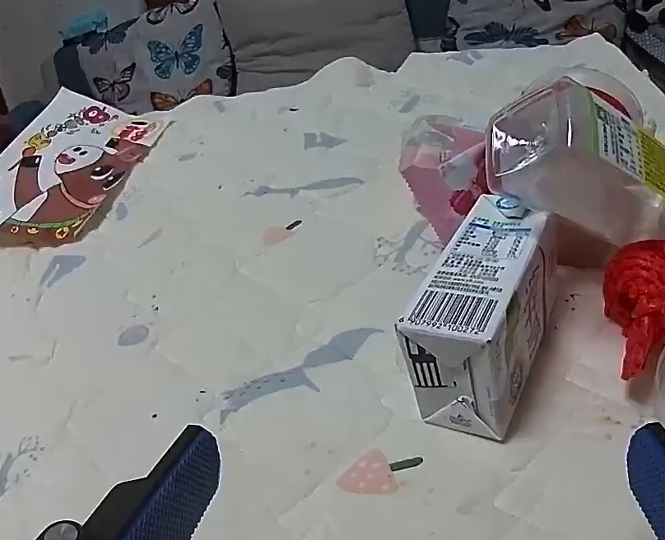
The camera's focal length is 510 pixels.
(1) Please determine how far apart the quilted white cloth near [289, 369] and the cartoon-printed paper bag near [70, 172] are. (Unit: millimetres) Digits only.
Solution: 409
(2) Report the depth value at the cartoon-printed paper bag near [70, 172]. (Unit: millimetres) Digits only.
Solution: 520
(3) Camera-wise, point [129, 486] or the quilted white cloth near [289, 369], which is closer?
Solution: point [129, 486]
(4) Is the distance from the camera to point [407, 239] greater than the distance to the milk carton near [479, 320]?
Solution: yes
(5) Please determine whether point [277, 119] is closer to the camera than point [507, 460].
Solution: no
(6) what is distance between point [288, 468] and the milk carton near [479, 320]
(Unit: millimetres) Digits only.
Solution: 113
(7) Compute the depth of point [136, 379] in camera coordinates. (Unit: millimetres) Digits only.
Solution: 288
